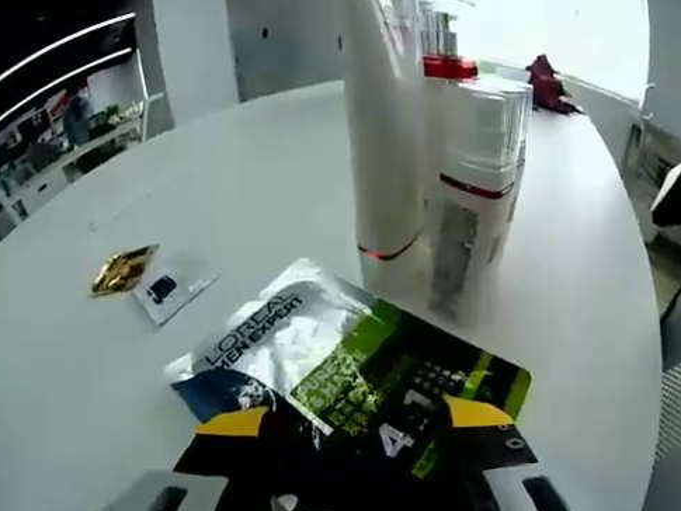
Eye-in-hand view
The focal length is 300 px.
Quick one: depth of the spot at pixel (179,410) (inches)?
5 in

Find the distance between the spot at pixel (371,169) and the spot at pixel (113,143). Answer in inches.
140 in

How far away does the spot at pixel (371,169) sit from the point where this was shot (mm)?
126 mm

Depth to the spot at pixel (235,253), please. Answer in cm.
22 cm

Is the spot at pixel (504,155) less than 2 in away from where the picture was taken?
nope

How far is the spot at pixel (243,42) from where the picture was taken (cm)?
259 cm

